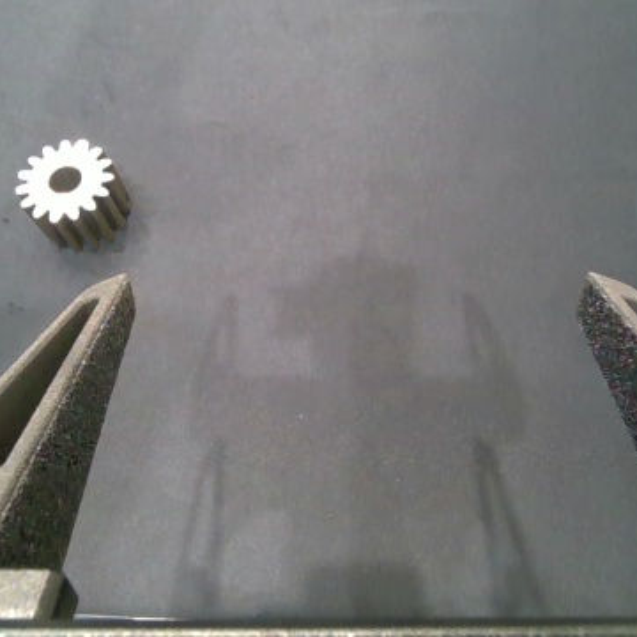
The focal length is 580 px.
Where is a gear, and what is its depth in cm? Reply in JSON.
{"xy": [73, 191], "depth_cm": 23.8}
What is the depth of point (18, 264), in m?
0.254
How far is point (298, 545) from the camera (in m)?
0.207
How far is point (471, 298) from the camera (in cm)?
24.2
